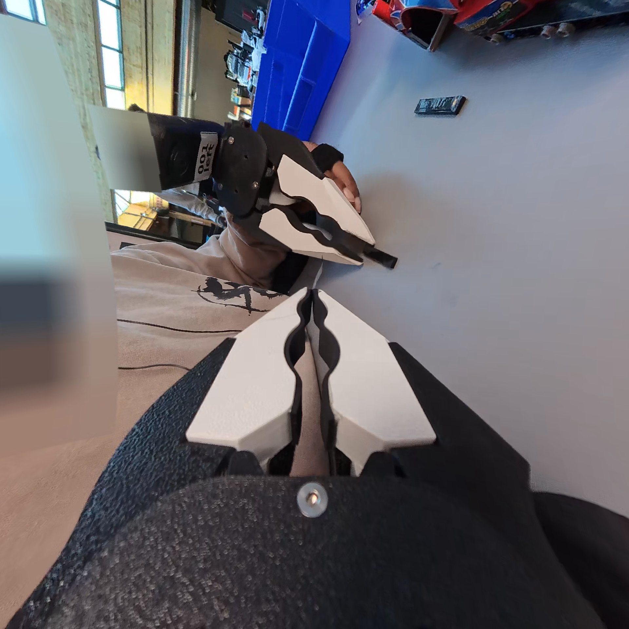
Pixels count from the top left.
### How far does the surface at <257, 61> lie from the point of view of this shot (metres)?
Close to 2.464 m.

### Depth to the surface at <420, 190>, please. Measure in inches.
Approximately 6.9 in.

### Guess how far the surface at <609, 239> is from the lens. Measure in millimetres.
Depth: 85 mm.

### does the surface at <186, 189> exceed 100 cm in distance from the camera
Yes.

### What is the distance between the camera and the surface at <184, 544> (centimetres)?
About 4.4 cm.

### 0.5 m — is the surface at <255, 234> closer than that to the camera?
Yes.

